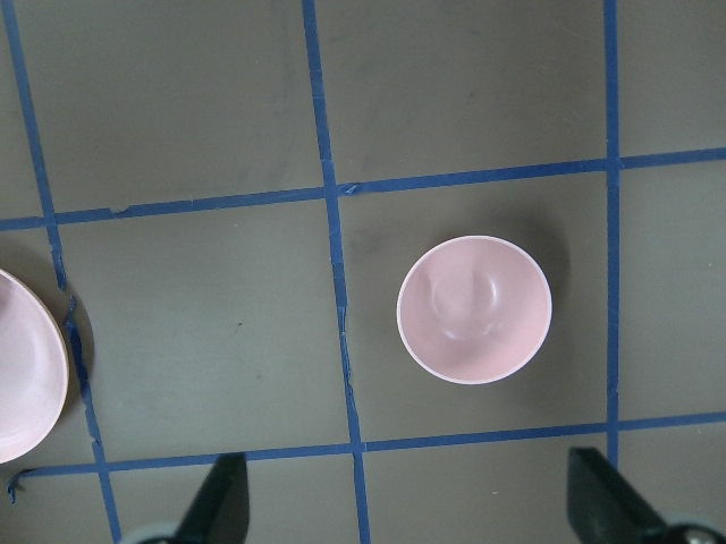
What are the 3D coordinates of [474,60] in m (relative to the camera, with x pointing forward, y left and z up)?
(0.418, -0.087, 0.170)

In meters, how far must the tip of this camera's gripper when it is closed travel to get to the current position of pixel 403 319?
0.255

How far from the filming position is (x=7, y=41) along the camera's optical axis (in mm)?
420

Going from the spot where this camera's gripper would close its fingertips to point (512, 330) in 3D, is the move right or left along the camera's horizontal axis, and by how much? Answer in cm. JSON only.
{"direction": "right", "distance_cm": 11.0}

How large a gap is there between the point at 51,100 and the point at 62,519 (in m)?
0.390

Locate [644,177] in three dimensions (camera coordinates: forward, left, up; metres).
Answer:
(0.434, -0.231, 0.080)

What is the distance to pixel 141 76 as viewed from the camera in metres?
0.424

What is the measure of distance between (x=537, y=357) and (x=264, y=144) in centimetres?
29.9

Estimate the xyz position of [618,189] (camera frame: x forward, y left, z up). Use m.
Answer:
(0.436, -0.211, 0.070)

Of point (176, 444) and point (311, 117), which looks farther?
point (176, 444)

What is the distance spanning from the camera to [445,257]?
43.9 cm

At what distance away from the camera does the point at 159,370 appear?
1.555 ft

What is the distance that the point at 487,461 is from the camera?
0.488m

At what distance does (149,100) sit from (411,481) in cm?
40.6

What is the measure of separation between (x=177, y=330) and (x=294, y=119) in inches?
8.27

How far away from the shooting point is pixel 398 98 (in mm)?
425

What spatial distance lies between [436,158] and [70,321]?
34.9 centimetres

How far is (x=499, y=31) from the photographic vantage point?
16.26 inches

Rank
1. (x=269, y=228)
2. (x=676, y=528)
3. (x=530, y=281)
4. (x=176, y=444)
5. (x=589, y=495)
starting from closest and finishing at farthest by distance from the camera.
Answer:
(x=676, y=528)
(x=589, y=495)
(x=530, y=281)
(x=269, y=228)
(x=176, y=444)

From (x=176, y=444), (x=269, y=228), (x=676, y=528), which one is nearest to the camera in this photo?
(x=676, y=528)

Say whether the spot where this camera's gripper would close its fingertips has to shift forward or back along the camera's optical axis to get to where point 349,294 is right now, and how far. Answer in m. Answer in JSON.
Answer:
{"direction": "forward", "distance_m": 0.299}

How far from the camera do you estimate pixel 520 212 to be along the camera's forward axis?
44.2cm

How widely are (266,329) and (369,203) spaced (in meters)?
0.143

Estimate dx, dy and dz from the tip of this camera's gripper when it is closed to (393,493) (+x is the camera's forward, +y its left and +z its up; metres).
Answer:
(0.336, -0.015, -0.150)

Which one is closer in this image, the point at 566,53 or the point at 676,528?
the point at 676,528

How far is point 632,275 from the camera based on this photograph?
0.451m
